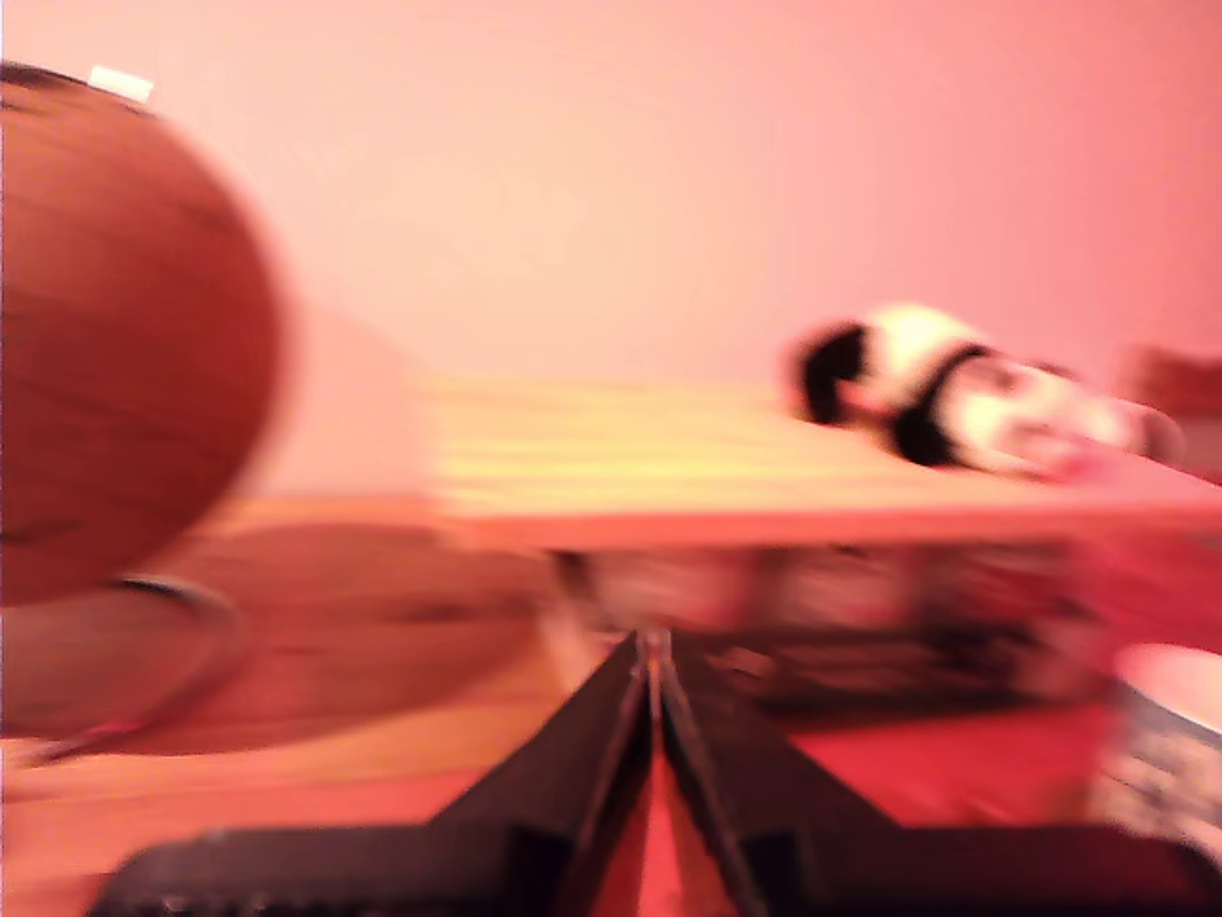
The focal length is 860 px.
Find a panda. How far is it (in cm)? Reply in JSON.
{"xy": [965, 405], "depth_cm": 48.9}
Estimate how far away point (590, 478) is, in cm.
38.7
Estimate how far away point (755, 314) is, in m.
0.812
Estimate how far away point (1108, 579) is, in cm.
71.6
